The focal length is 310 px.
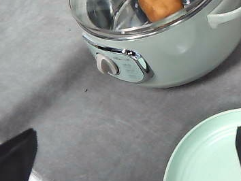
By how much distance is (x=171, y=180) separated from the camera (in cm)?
37.9

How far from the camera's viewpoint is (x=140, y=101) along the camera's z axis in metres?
0.481

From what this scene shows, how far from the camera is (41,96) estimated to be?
581 mm

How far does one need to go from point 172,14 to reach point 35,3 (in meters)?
0.515

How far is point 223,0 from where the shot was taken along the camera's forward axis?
1.170 ft

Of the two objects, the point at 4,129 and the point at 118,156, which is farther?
the point at 4,129

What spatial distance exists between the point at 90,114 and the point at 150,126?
0.110 meters

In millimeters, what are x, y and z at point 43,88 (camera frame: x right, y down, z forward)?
(-145, -4, 591)

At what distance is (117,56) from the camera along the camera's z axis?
0.399 metres

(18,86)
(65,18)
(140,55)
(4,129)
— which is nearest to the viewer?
(140,55)

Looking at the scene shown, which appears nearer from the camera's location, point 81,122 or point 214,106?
point 214,106

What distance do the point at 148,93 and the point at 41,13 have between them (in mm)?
394

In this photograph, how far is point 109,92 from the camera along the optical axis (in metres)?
0.518

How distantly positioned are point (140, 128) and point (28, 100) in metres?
0.245

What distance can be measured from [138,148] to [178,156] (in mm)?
72

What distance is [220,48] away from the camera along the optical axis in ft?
1.310

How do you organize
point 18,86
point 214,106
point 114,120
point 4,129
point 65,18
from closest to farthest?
point 214,106, point 114,120, point 4,129, point 18,86, point 65,18

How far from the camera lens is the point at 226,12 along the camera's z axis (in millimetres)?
361

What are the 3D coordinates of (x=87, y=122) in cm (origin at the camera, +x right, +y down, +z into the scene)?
(-5.3, 5.0, 50.4)

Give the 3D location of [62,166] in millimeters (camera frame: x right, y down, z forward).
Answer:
(-87, 113, 482)

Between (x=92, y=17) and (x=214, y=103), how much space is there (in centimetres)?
22.0

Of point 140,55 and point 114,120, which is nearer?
point 140,55

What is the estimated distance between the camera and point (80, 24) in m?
0.432
